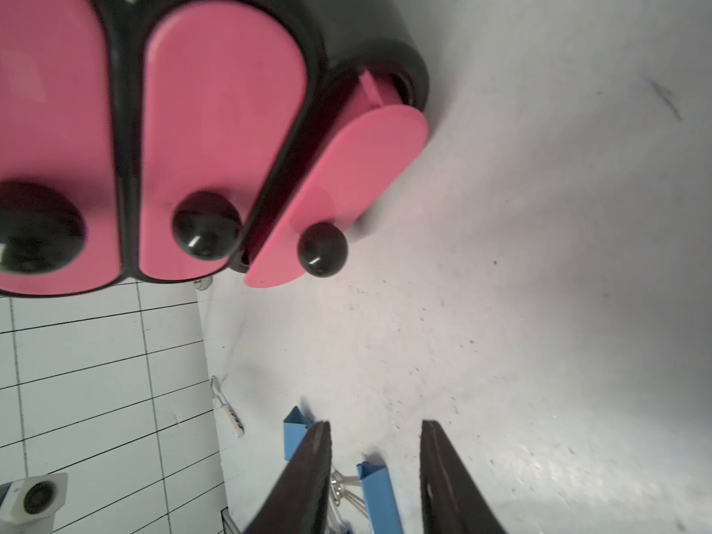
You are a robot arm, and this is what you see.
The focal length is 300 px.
<question>Estimate the vertical offset, in the gripper's own frame, from the end-effector axis to the blue clip located at column 378, row 494. No need to be exact. Write numbers in words.</question>
<answer>thirteen centimetres down</answer>
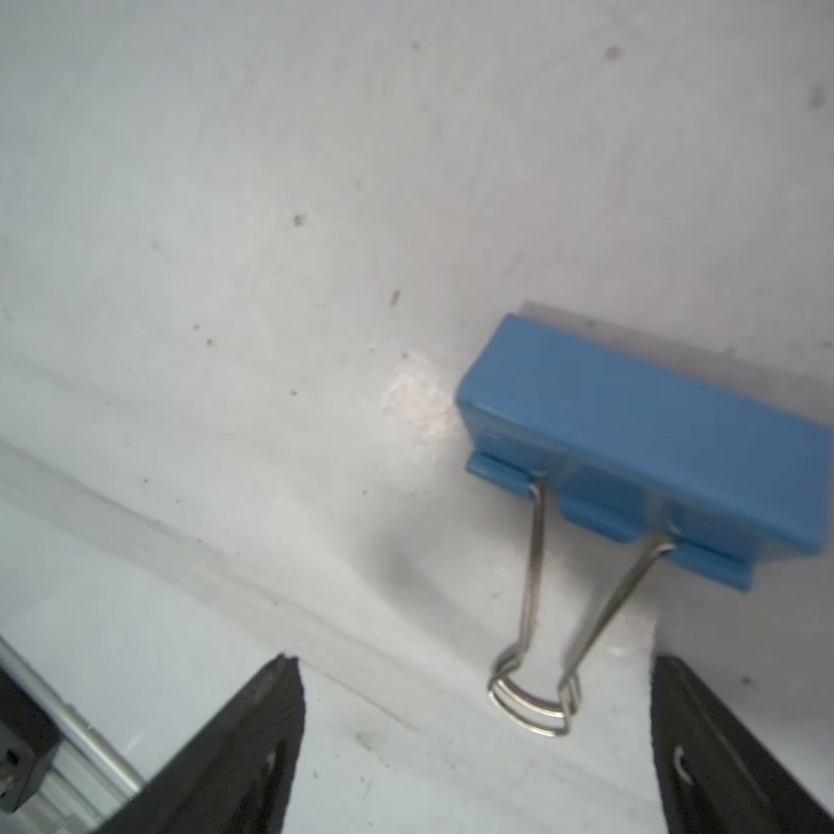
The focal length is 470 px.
<question>Estimate the vertical offset, in the gripper's own frame, from the end-effector axis to the blue binder clip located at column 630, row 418. No need to be exact. Write numbers in words.</question>
<answer>six centimetres up</answer>
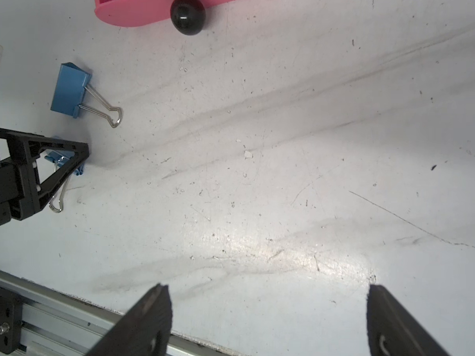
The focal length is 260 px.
<question>Estimate the vertical offset, in the gripper's own frame, from the end-effector axis to the blue binder clip located at column 73, row 82. No need to be exact. Write numbers in words.</question>
<answer>two centimetres up</answer>
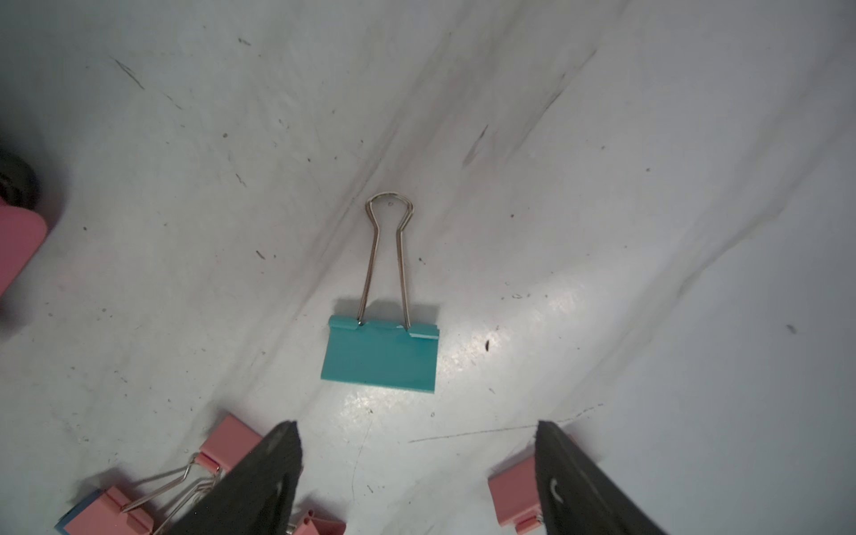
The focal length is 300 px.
<question>Estimate the vertical offset, in the gripper's own frame, from the end-effector axis to the salmon-pink clip located at column 96, row 517. No need to be exact. Write numbers in words.</question>
<answer>ten centimetres down</answer>
